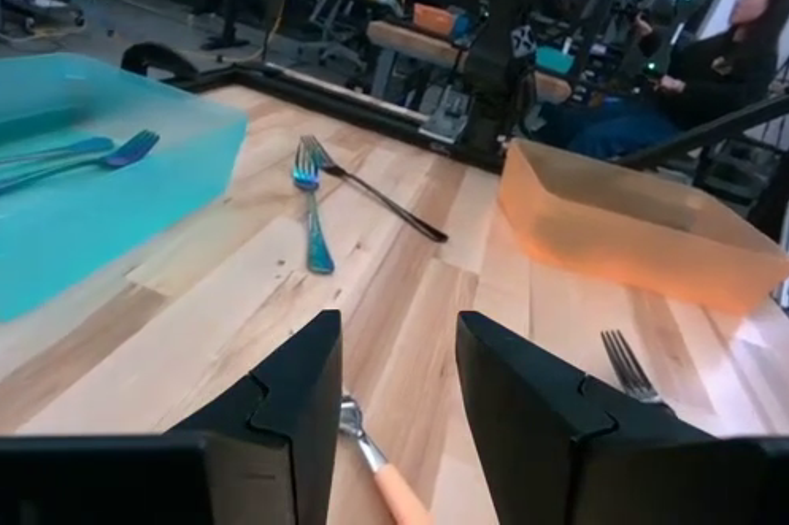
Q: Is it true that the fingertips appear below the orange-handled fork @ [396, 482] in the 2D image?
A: No.
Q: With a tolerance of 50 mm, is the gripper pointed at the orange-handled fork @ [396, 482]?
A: No.
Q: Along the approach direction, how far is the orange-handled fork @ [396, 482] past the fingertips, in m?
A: 0.074 m.
